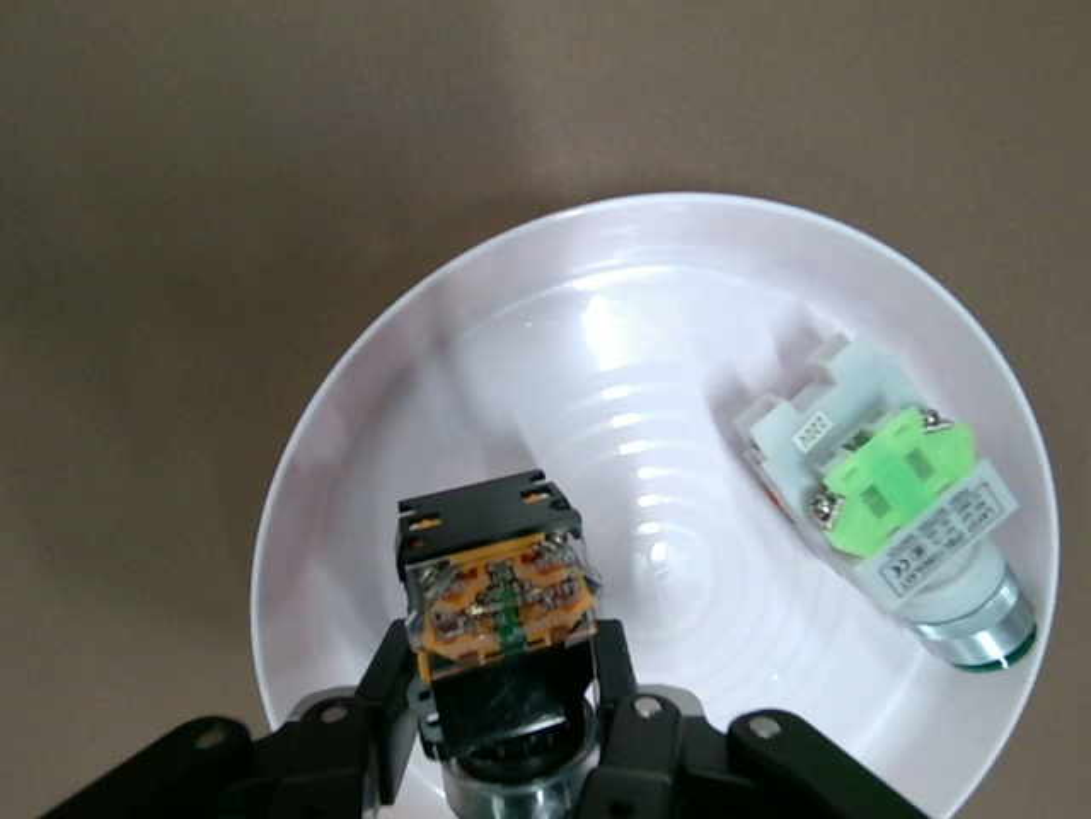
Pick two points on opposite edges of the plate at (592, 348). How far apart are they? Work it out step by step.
Physical size ~ 17.2 cm
Opposite edges: (296, 432), (1058, 536)
Apparent size = sqrt((1058 - 296)**2 + (536 - 432)**2) = 769 px
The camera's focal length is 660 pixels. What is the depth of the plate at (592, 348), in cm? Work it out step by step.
Distance from the camera = focal length * physical size / apparent size = 660 * 17.2 / 769 = 14.8 cm
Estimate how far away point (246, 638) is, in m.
0.16
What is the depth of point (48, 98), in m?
0.13
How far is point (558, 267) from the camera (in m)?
0.14
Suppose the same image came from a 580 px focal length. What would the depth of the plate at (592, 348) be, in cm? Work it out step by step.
Distance from the camera = focal length * physical size / apparent size = 580 * 17.2 / 769 = 13.0 cm
